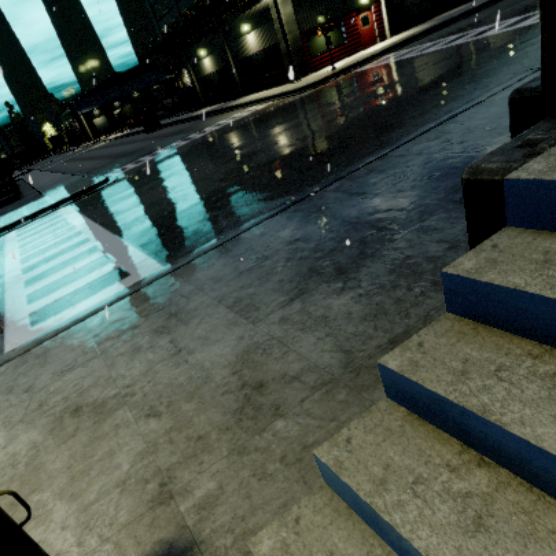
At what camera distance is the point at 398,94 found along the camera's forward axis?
14.2 meters

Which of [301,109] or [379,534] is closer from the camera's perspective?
[379,534]

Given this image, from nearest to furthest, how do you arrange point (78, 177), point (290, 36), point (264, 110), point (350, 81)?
point (350, 81) < point (264, 110) < point (78, 177) < point (290, 36)

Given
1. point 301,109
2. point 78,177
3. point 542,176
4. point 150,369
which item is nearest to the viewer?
point 542,176

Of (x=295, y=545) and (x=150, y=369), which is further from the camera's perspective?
(x=150, y=369)

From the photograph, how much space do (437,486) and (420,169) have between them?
5492 millimetres

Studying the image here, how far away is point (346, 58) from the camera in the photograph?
1249 inches

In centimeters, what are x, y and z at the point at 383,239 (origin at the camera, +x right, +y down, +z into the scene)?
(113, -39, 495)

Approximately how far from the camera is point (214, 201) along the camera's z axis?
33.9 ft

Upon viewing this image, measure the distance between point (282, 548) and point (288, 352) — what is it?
178 centimetres

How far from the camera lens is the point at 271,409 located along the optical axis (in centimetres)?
306

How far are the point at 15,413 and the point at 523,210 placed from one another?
4.58 meters

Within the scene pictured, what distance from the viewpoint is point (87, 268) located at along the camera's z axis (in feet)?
29.5

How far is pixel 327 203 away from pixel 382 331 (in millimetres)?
3468

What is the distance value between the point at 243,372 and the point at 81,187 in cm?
2019

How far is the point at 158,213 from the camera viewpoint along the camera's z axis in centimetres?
1126

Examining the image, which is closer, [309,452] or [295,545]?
[295,545]

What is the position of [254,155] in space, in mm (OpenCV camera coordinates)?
(-753, -3585, 13626)

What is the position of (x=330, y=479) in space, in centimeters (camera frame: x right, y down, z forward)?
(26, 101, 212)

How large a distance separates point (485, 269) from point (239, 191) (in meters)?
8.56

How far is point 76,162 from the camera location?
48008 millimetres

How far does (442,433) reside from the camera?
2.02 m

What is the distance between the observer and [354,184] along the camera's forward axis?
22.9 feet
